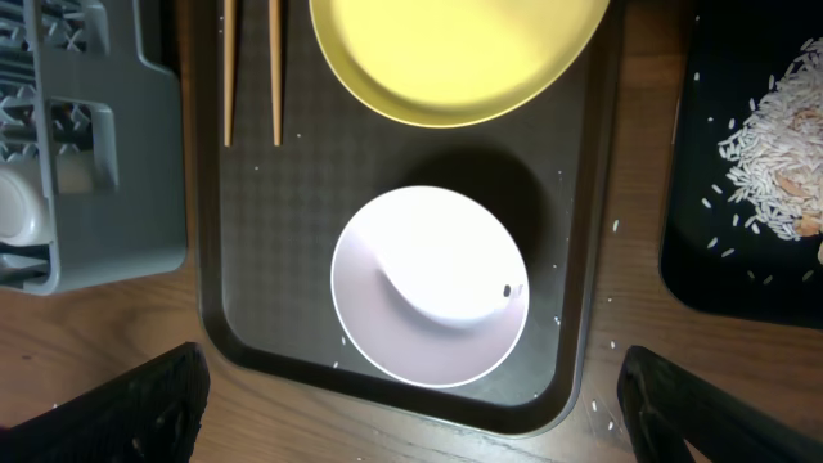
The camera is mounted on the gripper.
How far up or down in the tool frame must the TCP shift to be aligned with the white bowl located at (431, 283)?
8.2 cm down

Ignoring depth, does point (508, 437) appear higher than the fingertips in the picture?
No

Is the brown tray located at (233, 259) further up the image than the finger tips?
Yes

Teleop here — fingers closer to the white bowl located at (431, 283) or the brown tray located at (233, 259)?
The white bowl

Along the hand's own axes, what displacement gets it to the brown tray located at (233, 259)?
14.8 cm left / 9.6 cm down / 23.4 cm forward

